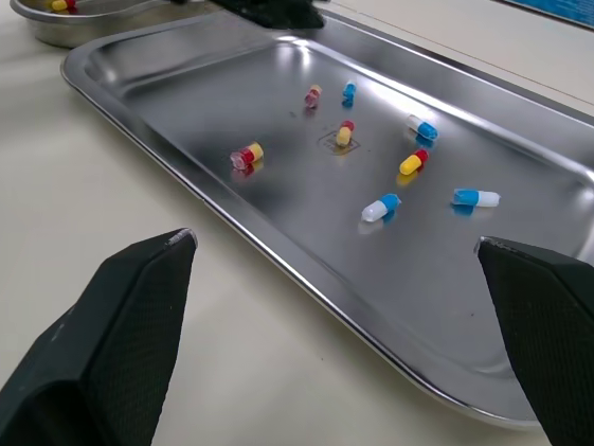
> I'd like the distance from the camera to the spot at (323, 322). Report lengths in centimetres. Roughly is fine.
Approximately 15 centimetres.
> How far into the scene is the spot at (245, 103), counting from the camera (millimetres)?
Approximately 260 millimetres.
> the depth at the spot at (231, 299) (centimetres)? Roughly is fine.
15 centimetres or so.
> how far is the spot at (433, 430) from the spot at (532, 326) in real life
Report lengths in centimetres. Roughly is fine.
Approximately 6 centimetres.
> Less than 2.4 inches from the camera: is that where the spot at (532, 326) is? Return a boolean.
False
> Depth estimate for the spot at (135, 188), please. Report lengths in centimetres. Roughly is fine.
The spot at (135, 188) sits about 19 centimetres away.
